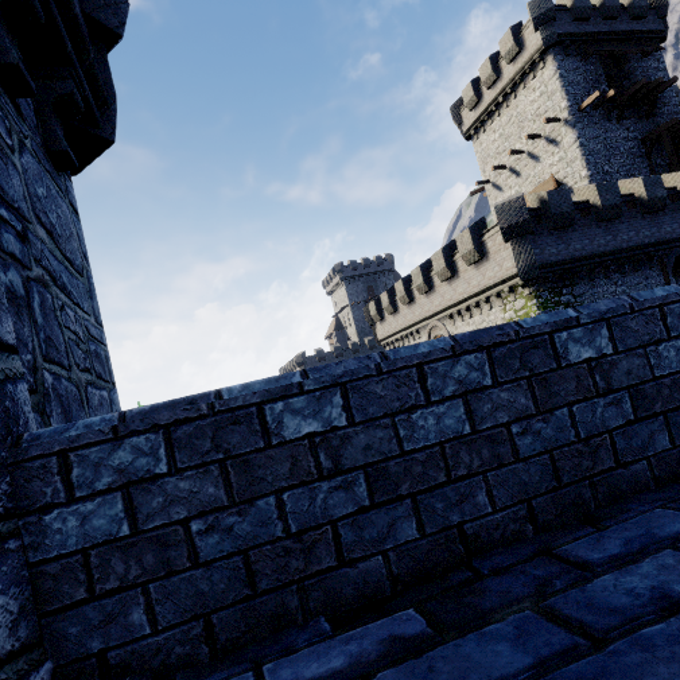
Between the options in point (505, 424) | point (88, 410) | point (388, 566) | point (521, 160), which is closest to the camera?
point (388, 566)

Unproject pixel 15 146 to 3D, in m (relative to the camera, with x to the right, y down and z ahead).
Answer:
(-2.35, -1.39, 3.11)

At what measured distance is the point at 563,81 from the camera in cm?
3096

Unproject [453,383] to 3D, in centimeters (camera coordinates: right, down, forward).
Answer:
(53, 21, 206)

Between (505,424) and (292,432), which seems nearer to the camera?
(292,432)

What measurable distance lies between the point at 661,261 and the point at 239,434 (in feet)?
93.8

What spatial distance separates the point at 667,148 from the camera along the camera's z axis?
30.3 metres

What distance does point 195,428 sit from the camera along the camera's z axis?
1.71 meters

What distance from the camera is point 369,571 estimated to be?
179 centimetres

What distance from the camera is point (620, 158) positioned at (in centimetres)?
3105

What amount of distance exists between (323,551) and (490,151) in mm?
42107

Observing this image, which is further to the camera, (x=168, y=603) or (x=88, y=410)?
(x=88, y=410)

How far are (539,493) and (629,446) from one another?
0.60 metres

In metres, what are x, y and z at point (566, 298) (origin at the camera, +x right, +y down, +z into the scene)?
(11.17, -1.94, 22.07)

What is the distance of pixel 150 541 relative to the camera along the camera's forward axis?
5.22 feet

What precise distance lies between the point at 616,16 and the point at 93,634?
43.4m

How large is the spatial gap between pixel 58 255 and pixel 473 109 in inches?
1657

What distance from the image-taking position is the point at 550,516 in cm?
207

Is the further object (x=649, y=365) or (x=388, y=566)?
(x=649, y=365)

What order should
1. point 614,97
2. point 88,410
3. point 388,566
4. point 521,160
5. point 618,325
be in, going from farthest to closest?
point 521,160 → point 614,97 → point 88,410 → point 618,325 → point 388,566

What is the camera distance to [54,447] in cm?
156

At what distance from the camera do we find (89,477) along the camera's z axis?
158cm

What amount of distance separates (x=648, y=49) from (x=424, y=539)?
4387 cm
